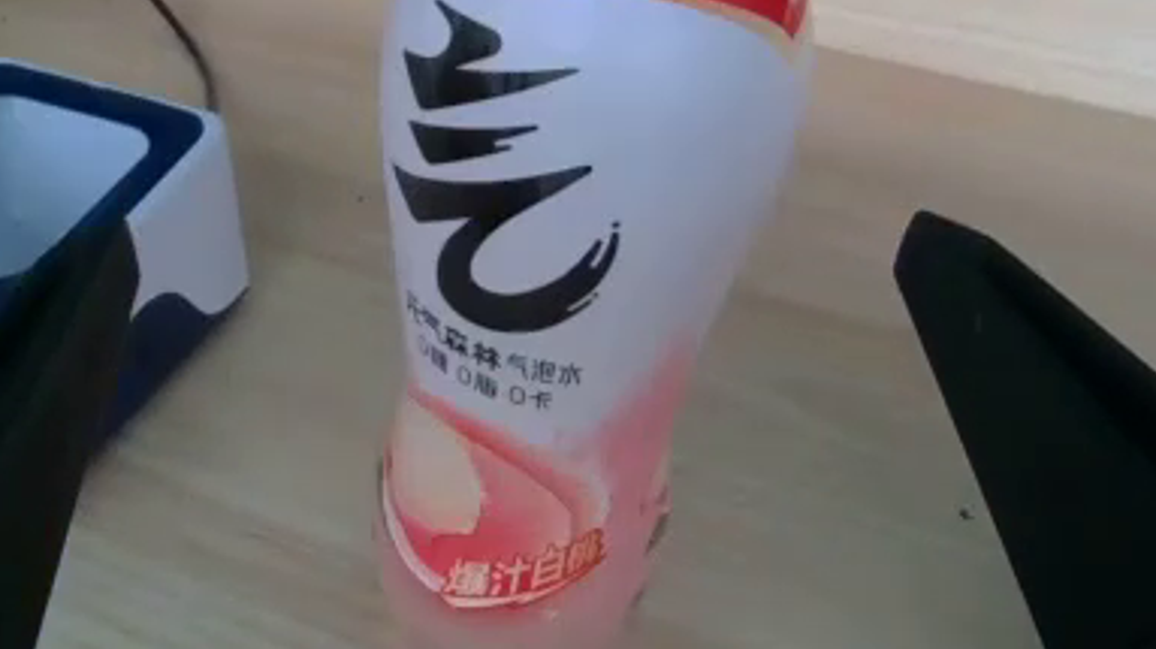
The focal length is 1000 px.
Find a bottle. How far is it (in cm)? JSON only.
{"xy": [599, 34], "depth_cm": 11.8}
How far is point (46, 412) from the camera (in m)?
0.09
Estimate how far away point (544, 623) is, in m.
0.20
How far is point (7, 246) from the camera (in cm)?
25.3
